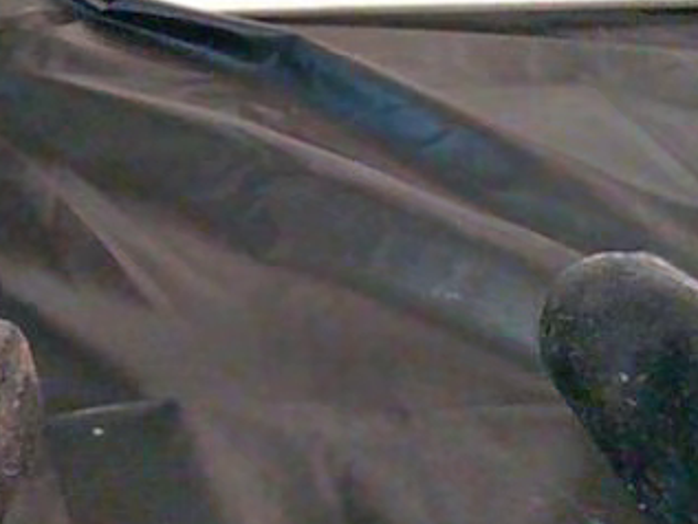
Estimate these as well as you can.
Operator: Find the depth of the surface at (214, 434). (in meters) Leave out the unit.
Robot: 0.230
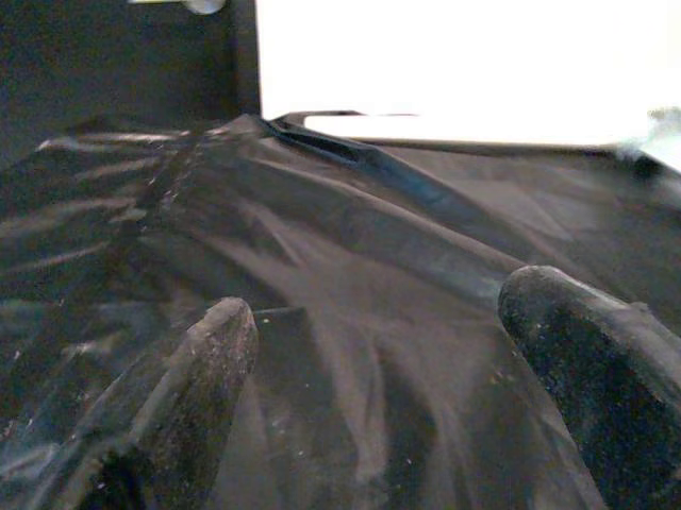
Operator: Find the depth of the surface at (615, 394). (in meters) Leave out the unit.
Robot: 0.068
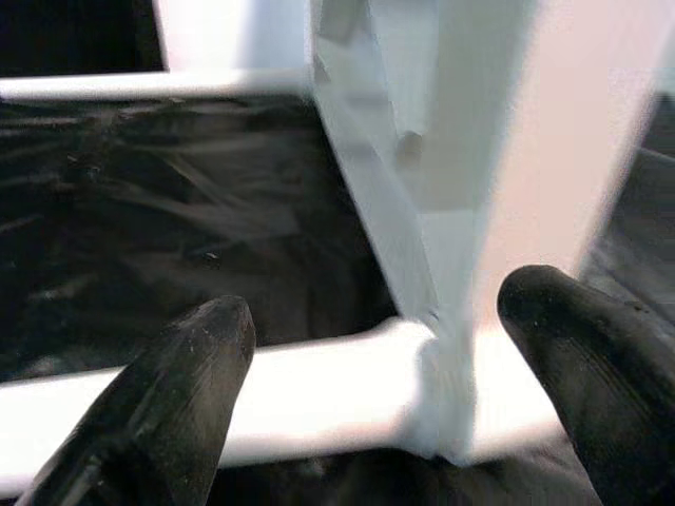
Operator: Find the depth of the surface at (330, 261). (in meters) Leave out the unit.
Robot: 0.271
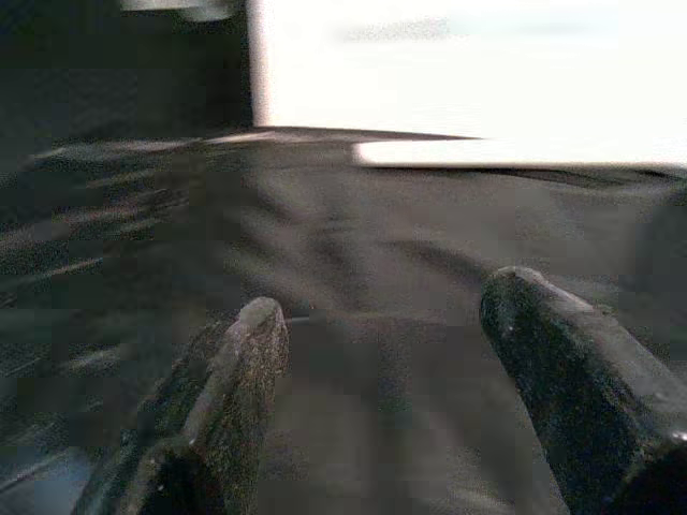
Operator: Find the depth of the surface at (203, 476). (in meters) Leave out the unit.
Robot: 0.061
